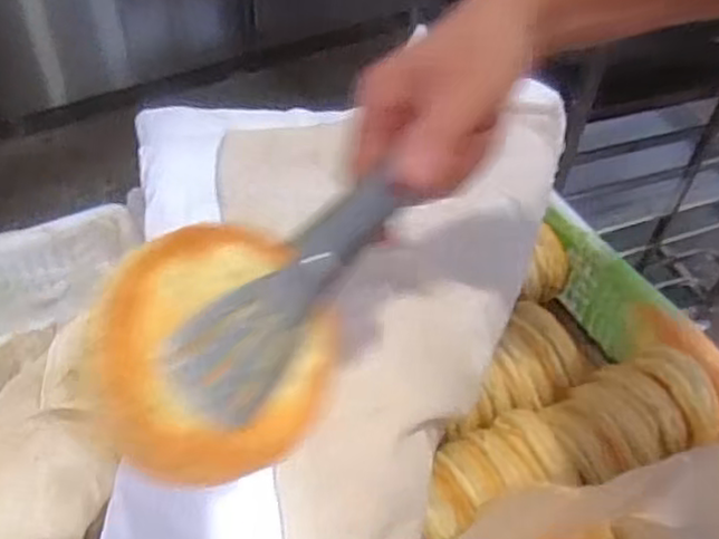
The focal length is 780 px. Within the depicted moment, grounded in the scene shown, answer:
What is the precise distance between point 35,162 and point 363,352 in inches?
86.13

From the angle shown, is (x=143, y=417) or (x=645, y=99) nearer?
(x=143, y=417)

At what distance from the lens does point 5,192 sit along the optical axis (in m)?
2.457

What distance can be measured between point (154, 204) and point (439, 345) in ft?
0.949

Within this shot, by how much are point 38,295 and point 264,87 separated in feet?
6.629

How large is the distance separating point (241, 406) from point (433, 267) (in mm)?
356

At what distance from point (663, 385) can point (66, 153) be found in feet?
6.219

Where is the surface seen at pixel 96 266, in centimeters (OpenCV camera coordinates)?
(-27.7, -0.4, 81.8)

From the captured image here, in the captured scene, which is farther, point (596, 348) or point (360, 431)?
point (596, 348)

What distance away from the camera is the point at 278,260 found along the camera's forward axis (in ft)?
1.072

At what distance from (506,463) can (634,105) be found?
83.5 centimetres

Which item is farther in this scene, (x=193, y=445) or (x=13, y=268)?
(x=13, y=268)

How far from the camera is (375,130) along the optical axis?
0.410 metres

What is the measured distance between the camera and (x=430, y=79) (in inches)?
15.84

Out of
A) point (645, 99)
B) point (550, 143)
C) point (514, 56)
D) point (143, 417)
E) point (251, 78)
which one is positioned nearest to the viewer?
point (143, 417)

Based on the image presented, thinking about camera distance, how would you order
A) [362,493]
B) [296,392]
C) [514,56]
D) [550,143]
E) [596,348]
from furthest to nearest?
[596,348], [550,143], [362,493], [514,56], [296,392]

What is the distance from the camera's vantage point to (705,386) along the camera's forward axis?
0.687 meters

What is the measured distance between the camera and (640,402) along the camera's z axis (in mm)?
680

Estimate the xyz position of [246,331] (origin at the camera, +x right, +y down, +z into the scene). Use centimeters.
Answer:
(-4.4, 2.4, 30.5)

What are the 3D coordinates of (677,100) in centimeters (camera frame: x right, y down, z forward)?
(53.5, -28.4, 131.5)

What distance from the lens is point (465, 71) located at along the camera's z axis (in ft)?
1.314

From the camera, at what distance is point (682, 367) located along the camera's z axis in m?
0.699

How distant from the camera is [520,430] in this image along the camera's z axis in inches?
26.15
